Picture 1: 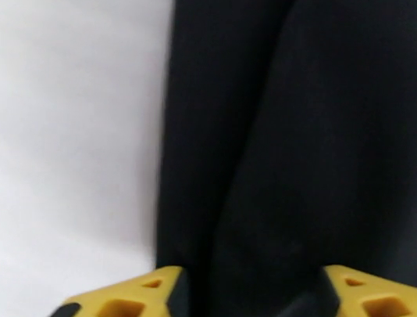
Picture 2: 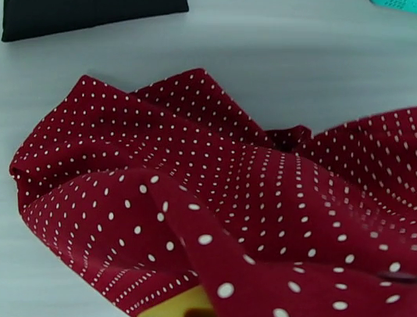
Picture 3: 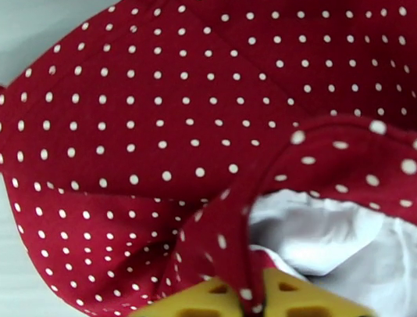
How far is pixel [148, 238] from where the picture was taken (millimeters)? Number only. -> 160
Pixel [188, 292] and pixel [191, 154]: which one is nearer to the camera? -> pixel [188, 292]
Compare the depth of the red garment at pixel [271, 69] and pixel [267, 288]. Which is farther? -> red garment at pixel [271, 69]
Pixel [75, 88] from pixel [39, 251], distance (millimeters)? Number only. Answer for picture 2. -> 170
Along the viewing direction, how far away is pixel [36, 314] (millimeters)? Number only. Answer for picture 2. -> 272
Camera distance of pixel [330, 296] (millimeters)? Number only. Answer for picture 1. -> 76
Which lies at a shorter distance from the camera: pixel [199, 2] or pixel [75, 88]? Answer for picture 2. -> pixel [75, 88]
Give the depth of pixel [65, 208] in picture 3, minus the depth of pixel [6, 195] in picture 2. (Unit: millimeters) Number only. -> -139
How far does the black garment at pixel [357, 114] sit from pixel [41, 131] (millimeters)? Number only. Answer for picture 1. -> 96
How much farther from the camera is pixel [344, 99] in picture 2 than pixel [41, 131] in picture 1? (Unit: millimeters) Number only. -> 314
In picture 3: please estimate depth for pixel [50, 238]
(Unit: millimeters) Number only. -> 151
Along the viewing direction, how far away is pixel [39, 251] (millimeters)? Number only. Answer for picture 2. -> 287
